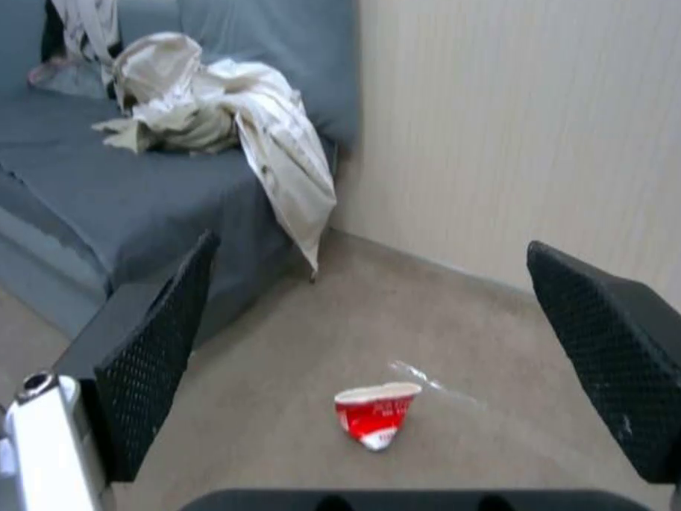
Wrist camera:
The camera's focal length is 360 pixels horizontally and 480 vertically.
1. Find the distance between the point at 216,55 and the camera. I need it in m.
Roughly 1.120 m.
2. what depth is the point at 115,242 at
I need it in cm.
Roughly 59.4 cm.
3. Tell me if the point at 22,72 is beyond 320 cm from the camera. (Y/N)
N.
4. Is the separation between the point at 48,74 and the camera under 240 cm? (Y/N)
Y.
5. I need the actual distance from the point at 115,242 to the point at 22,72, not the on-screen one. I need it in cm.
Roughly 128.1 cm.
